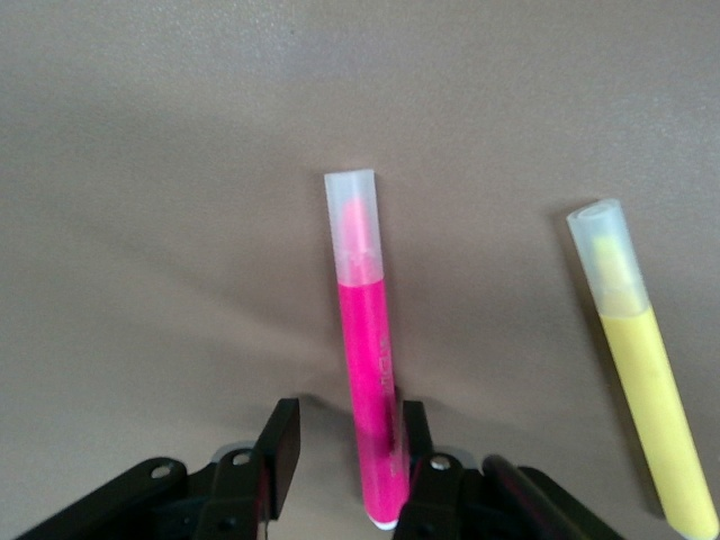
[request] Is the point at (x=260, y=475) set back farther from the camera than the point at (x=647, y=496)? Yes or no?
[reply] no
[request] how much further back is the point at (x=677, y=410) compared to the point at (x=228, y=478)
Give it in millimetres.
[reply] ~32 mm
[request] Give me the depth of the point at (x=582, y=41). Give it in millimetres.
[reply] ~123 mm
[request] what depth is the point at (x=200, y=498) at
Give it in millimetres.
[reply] ~104 mm
